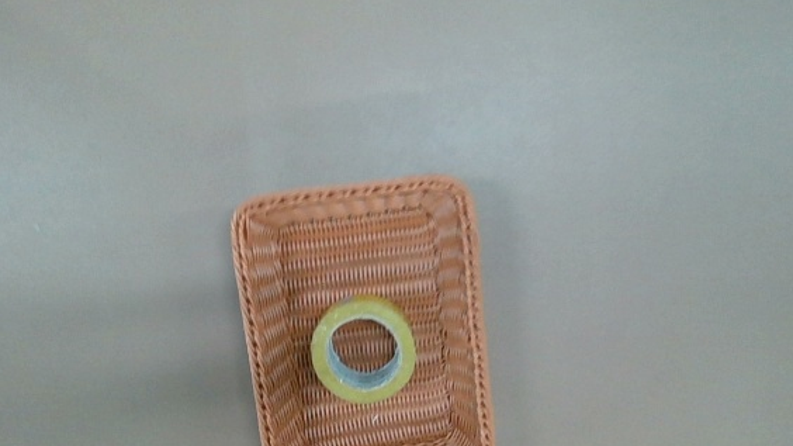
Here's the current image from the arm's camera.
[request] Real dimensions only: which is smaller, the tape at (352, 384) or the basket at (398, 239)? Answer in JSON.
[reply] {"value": "tape"}
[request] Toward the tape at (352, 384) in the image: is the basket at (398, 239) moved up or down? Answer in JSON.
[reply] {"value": "down"}
